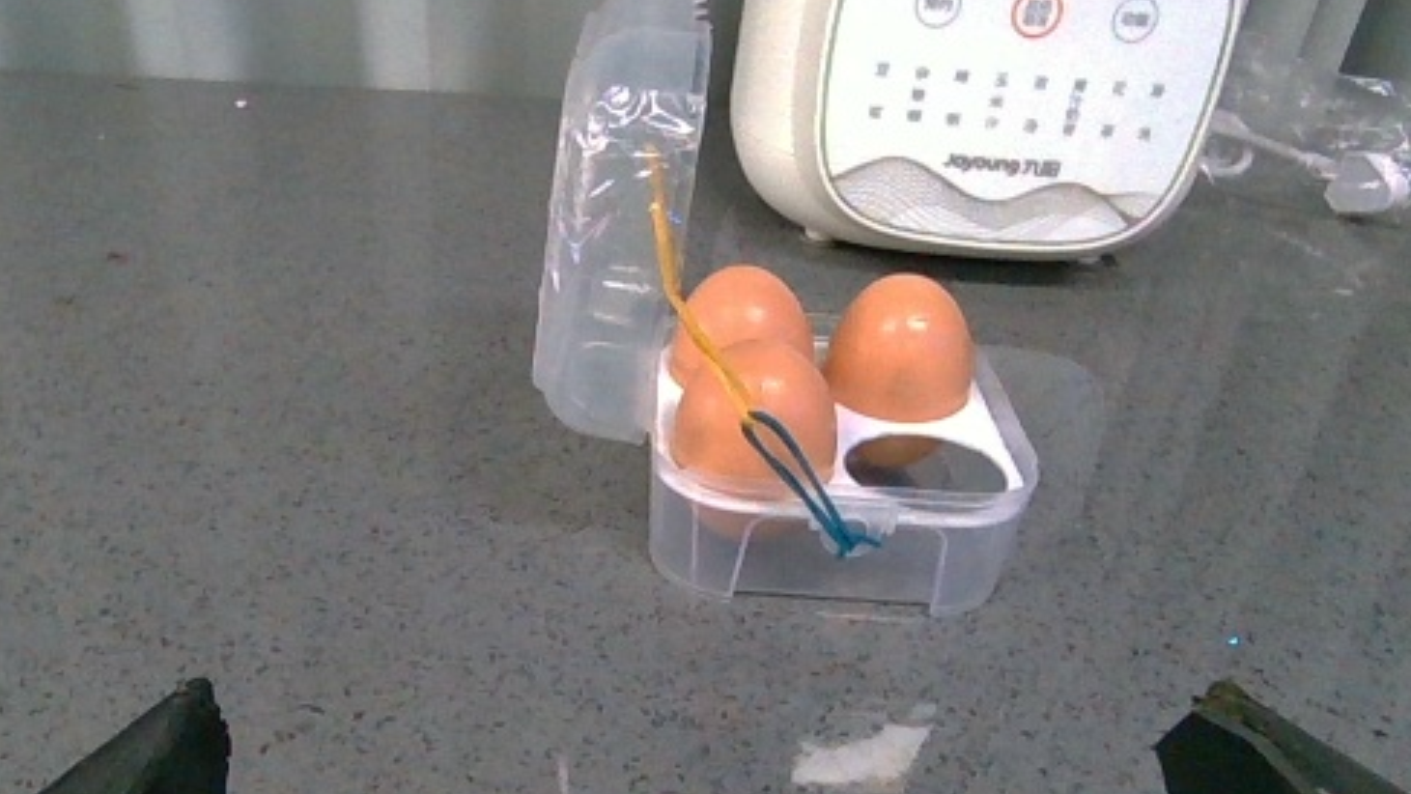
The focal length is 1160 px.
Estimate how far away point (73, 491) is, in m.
0.337
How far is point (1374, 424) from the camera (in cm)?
41.2
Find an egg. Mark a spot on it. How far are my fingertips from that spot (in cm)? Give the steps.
Where the fingertips would meet: at (693, 725), depth ~ 10.2 cm
Egg: at (899, 360), depth ~ 32.2 cm
Forward = object depth - fingertip depth = 32.2 - 10.2 = 22.0 cm
Right of the fingertips ~ 7.7 cm
Down from the fingertips ~ -5.5 cm
Total distance = sqrt(forward**2 + right**2 + down**2) = sqrt(22.0**2 + 7.7**2 + (-5.5)**2) = 23.9 cm
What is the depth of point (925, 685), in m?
0.282
